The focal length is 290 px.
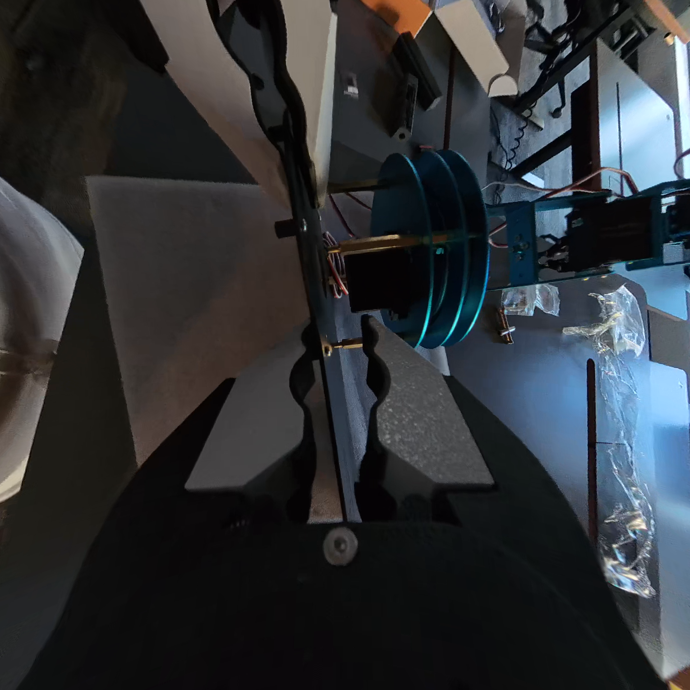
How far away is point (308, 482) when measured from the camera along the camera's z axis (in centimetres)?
23.7

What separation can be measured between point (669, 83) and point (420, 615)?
465.5 centimetres

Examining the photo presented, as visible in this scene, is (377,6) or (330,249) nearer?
(330,249)

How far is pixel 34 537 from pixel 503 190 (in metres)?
2.51

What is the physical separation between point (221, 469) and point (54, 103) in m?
1.67

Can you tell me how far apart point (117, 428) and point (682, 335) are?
370.4 cm

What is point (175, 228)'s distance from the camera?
8.61 inches

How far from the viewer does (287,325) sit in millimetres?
245

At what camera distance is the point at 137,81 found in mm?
219

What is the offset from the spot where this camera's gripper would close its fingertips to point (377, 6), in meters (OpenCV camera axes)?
(0.087, -0.871, 0.603)

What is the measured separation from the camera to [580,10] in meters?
1.60

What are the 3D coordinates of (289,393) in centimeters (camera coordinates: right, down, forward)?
(-1.7, 1.5, 8.8)

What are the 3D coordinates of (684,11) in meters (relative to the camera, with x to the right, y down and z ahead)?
(1.871, -1.837, 1.596)

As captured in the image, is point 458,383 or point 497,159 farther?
point 497,159

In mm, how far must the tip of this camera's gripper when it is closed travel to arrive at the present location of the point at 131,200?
186

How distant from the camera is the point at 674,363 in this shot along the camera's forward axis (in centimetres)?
234.8

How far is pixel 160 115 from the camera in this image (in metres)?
0.22

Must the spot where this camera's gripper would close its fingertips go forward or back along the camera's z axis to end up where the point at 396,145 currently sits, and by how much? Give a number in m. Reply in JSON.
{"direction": "forward", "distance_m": 0.614}

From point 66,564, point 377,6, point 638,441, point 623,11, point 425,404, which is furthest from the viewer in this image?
point 623,11

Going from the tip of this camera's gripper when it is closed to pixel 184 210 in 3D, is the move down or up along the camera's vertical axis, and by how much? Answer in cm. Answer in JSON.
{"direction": "up", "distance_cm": 9.0}

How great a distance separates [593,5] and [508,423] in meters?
2.59

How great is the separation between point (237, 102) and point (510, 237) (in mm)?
192

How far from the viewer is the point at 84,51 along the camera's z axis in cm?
109.3

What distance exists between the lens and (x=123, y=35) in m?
0.09

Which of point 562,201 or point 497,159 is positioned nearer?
point 562,201

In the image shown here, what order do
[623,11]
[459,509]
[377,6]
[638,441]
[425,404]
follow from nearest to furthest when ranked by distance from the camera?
1. [459,509]
2. [425,404]
3. [638,441]
4. [377,6]
5. [623,11]

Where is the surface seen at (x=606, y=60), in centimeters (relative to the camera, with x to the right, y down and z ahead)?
(122.9, -133.9, 136.1)
